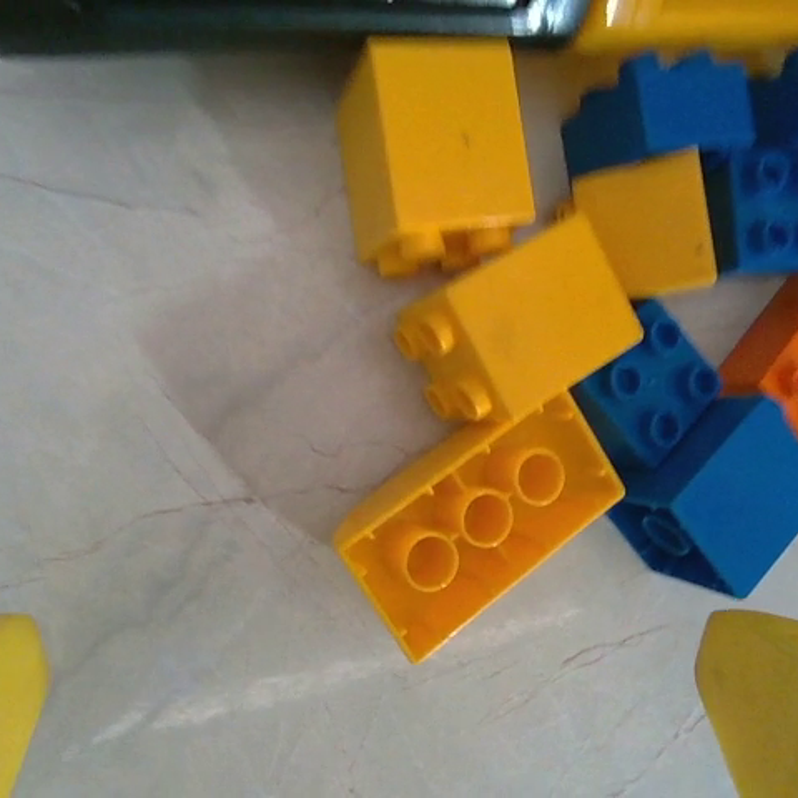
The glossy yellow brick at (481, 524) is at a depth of 148 millimetres.
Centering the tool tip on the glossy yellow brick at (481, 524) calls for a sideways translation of 26 millimetres to the right.
